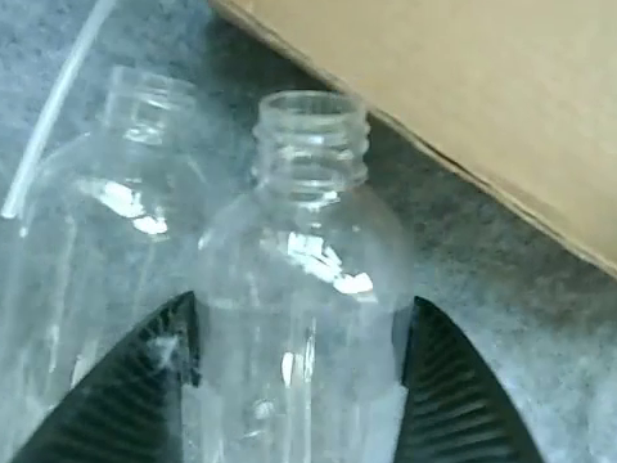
I want to know how far the spot at pixel x=573, y=138 is from the camera. Round it.

roughly 14 cm

How far back from the lens is the spot at pixel x=517, y=359? Round it.

roughly 15 cm

Measure the spot at pixel x=517, y=359 to the spot at pixel x=573, y=138, straight line. Round it.

roughly 6 cm

Q: distance between the spot at pixel x=534, y=156 and the spot at pixel x=566, y=134? Round it.

roughly 1 cm

Give the depth of the spot at pixel x=534, y=156 relative to the camera. Round it.

roughly 14 cm

Determine whether the spot at pixel x=566, y=134 is located at a distance greater than 7 cm from the camera. Write 1 for yes and 0 for no.

1

distance the spot at pixel x=288, y=81 and the spot at pixel x=405, y=10
Round it.

roughly 3 cm

depth of the spot at pixel x=405, y=10
Round it.

roughly 13 cm

